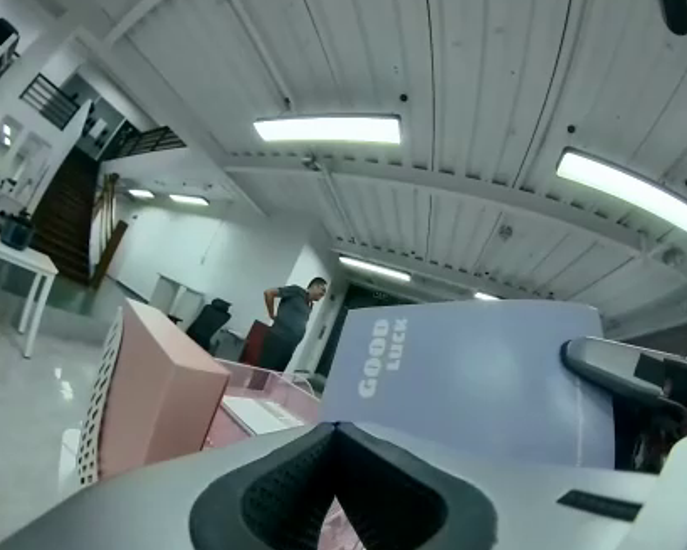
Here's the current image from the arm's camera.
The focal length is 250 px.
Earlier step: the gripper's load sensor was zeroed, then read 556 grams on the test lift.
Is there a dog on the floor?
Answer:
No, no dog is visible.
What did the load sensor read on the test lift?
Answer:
556 grams
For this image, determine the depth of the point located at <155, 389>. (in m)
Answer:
0.17
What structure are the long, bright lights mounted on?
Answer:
Ceiling
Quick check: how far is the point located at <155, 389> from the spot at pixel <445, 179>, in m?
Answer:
2.46
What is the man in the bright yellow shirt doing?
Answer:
He's standing, but his shirt is dark, not yellow.
